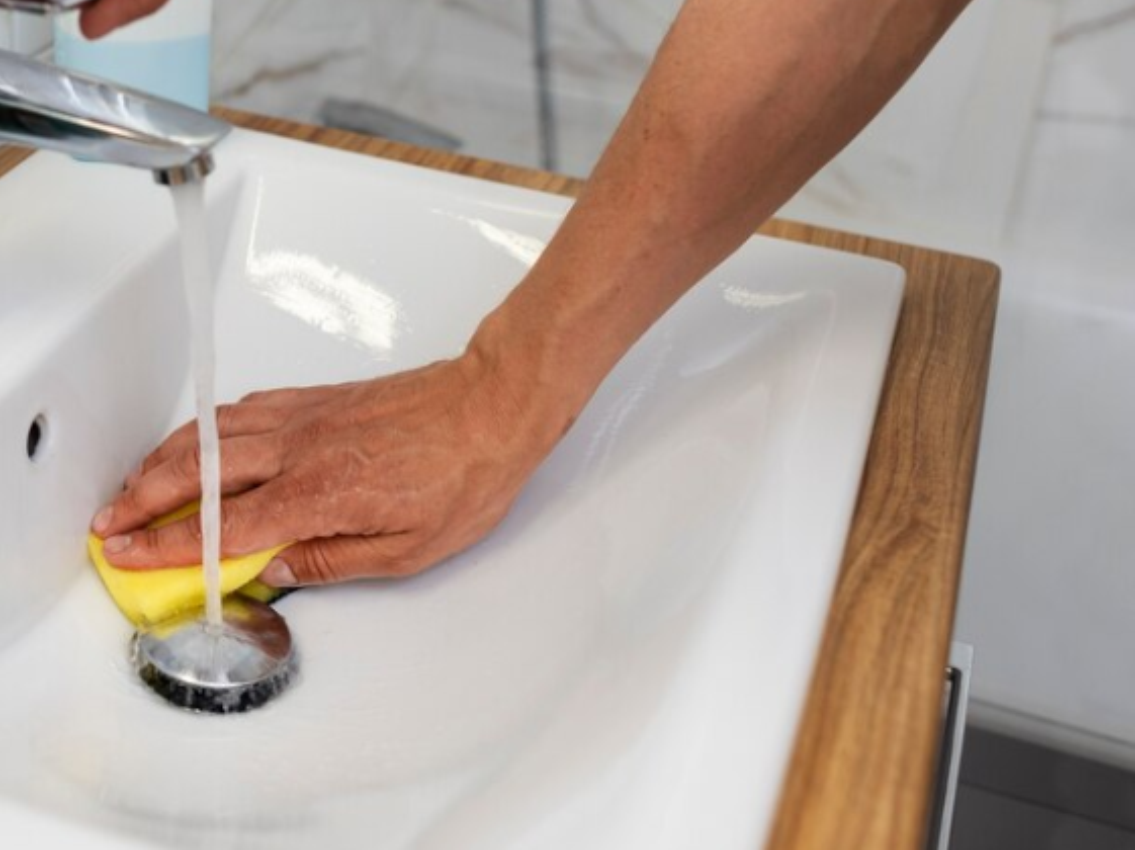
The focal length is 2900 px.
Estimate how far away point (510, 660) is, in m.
1.005
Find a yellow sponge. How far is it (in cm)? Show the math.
Pixel: (179, 581)
Edges: (104, 585), (276, 589)
Apparent span = sqrt((276 - 104)^2 + (589 - 585)^2) = 172 px
Actual span ≈ 6.1 cm
Depth = focal length * actual span / apparent span = 2900 * 6.1 / 172 = 102.8 cm
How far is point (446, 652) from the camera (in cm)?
102.0
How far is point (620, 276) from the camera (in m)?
1.025
